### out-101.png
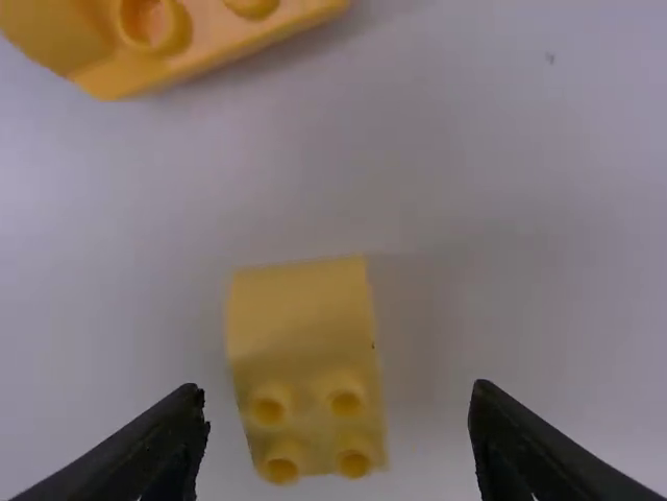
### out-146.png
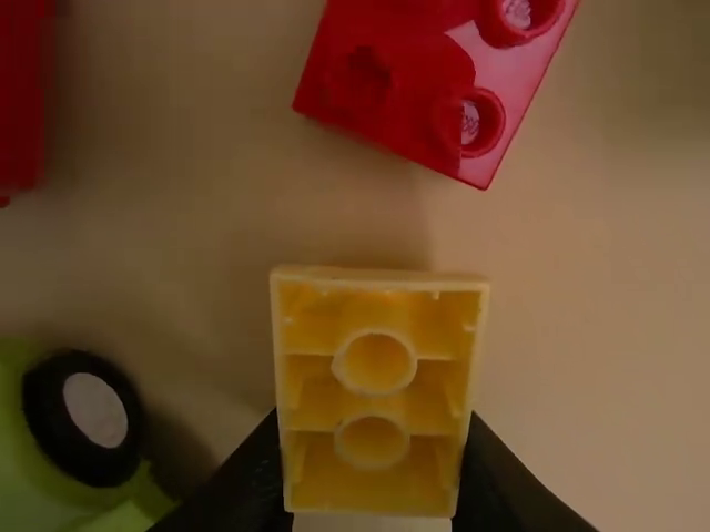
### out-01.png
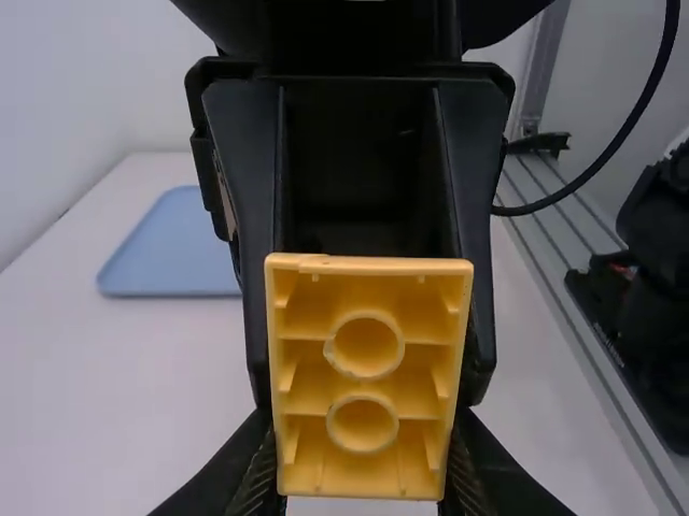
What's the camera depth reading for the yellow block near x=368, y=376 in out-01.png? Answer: about 3 inches
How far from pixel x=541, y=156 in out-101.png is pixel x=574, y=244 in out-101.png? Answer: about 1 inch
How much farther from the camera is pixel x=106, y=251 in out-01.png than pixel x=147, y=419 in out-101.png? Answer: 19 inches
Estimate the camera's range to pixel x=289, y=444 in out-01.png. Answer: about 3 inches
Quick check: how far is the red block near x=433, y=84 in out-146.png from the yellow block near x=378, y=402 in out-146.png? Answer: about 2 inches
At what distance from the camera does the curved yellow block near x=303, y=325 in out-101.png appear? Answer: about 3 inches
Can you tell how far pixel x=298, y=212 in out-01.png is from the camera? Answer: about 5 inches
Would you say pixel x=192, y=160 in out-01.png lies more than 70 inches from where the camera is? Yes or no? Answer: no
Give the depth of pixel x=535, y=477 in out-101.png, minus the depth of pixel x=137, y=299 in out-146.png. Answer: -1 inch
